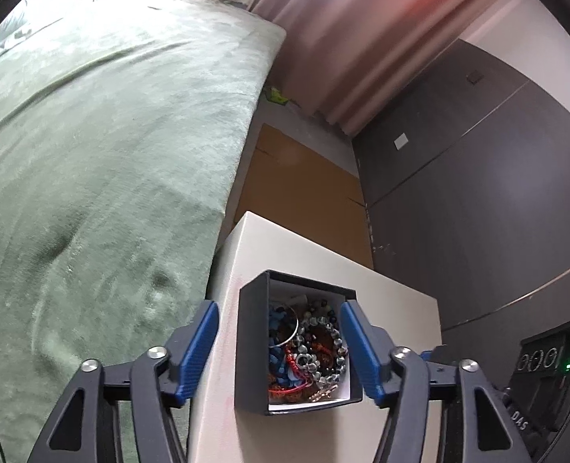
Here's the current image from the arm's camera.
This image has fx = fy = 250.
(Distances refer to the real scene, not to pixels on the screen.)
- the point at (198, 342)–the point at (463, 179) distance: 107.0 centimetres
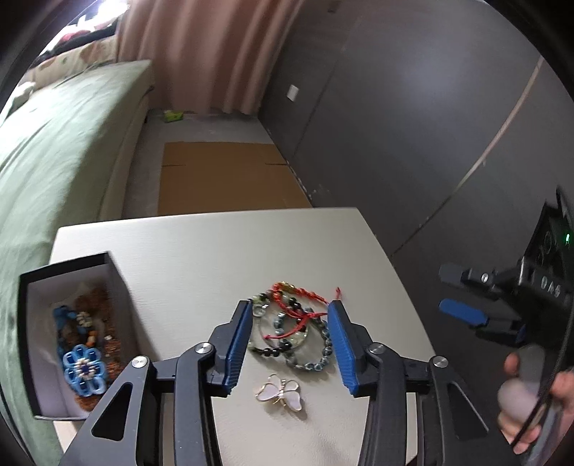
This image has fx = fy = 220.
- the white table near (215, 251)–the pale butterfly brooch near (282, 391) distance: 15.1 centimetres
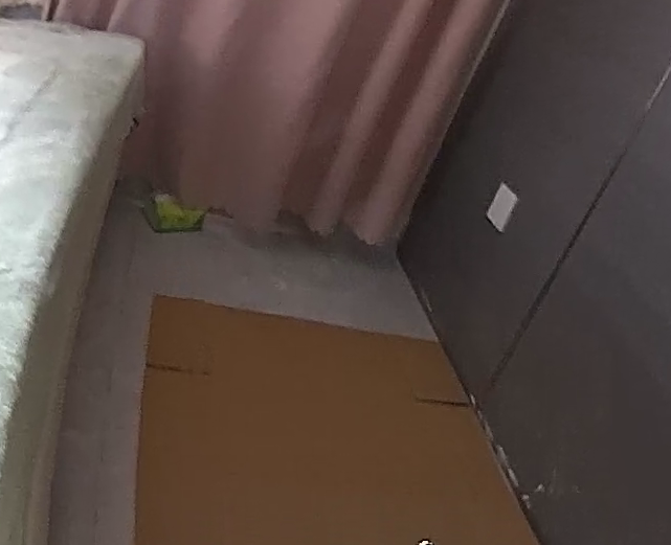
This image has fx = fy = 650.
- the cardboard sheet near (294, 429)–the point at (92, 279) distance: 56.3 centimetres
